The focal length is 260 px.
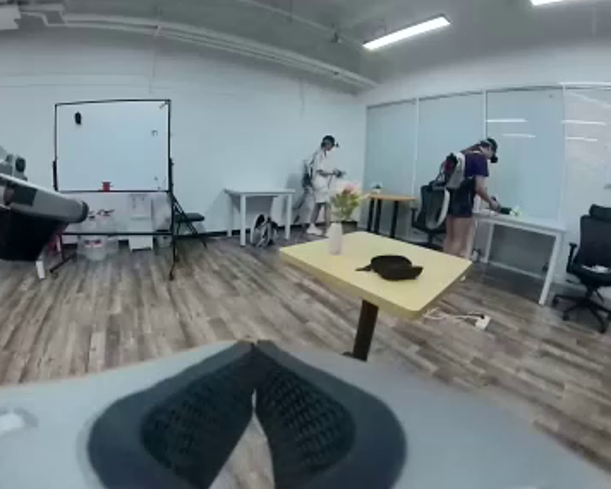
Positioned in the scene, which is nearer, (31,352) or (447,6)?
(31,352)

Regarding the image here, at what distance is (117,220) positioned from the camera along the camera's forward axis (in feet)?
9.06

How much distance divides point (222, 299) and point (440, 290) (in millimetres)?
1734

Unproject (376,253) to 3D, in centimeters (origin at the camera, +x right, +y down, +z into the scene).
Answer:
(31.8, 4.1, 117.3)

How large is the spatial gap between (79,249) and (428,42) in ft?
20.11

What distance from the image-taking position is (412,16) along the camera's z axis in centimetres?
308.3

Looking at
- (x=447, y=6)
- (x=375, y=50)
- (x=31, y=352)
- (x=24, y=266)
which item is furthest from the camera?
(x=375, y=50)

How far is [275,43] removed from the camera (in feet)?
11.16

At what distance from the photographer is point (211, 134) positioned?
10.956 feet

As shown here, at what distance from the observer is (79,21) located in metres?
1.55

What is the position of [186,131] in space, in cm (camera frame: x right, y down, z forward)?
(-161.9, -156.4, 310.3)

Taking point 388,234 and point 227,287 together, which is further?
point 388,234

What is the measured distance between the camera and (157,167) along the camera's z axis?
2.16m

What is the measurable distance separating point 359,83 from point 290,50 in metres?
1.68

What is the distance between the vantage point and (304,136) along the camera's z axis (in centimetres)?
429.8

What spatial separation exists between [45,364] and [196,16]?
4.27 m

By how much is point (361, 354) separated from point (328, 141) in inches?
138.21

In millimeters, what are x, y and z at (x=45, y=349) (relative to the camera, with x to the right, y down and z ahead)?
(-1548, 720, 1078)

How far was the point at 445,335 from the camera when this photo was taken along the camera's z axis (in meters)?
1.86

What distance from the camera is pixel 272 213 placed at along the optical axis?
14.208 feet

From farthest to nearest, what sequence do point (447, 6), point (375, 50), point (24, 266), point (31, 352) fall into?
point (375, 50) > point (447, 6) > point (24, 266) > point (31, 352)

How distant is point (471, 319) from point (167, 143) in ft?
10.35

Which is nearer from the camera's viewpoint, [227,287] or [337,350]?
[337,350]
